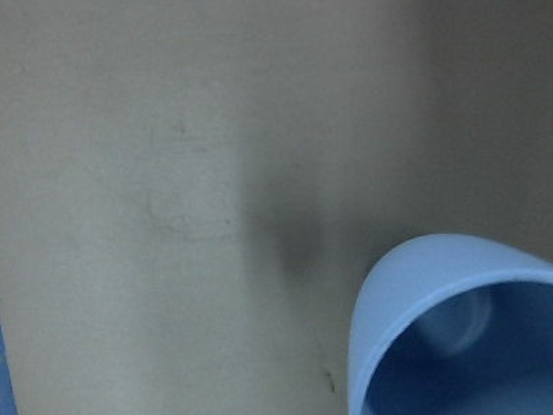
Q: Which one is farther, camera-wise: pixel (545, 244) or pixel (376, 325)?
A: pixel (545, 244)
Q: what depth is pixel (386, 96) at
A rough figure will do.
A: around 24 centimeters
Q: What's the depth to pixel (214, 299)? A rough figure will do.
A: around 26 centimeters
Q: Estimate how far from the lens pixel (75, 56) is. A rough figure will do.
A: around 24 centimeters
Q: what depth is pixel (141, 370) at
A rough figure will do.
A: around 27 centimeters
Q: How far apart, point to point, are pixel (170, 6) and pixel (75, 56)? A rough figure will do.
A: around 4 centimeters
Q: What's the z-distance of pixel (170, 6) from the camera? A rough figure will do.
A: around 24 centimeters
